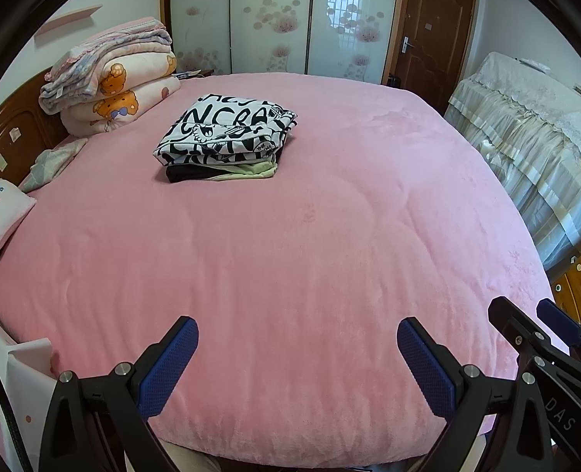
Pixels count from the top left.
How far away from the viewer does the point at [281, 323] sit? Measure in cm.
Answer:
31.4 cm
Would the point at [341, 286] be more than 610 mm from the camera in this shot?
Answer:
no
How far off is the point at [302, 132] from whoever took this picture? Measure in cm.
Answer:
68.4 cm
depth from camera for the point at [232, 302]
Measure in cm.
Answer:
33.2 cm
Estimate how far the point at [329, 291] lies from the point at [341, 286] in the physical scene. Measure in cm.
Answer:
2.0 cm
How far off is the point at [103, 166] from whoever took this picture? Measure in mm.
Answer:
606 mm
